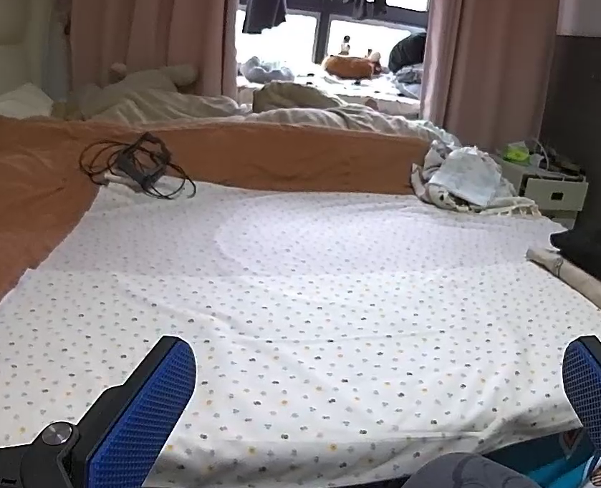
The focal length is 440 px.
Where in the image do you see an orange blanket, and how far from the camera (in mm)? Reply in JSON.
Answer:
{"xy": [15, 178], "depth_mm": 839}

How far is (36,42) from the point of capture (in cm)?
150.1

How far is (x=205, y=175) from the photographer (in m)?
1.067

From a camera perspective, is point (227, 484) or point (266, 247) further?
point (266, 247)

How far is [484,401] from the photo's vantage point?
445 mm

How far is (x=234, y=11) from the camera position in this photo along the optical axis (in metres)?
1.609

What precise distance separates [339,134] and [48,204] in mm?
780

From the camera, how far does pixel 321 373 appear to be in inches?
19.23

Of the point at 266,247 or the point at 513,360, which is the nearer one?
the point at 513,360

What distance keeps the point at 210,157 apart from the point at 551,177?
1425mm

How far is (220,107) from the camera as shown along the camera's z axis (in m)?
1.480

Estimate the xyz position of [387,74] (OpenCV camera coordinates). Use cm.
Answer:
(50.5, -102.2, 249.0)

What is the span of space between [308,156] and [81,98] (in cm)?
101.2

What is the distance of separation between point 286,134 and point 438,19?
110.3 centimetres

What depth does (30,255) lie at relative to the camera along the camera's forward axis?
0.701 meters

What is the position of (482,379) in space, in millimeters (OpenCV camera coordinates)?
(211, 167, 479)

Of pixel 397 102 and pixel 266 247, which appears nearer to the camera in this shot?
pixel 266 247

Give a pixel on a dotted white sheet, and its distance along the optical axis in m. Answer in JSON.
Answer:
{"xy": [344, 314], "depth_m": 0.609}

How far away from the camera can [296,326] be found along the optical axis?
0.574 meters

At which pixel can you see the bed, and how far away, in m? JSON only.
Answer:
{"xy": [301, 285], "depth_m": 0.687}
